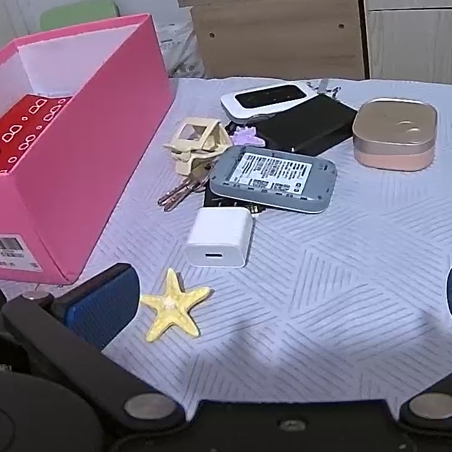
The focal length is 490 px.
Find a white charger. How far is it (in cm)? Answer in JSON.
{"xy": [219, 237], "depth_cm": 33.4}
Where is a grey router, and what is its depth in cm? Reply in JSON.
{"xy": [275, 177], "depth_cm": 39.3}
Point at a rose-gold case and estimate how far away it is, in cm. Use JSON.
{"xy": [394, 134], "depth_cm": 39.6}
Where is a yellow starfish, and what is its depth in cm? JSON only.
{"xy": [172, 305], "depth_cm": 29.9}
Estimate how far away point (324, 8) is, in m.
1.157
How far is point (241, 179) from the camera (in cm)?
38.9
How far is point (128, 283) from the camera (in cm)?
12.0
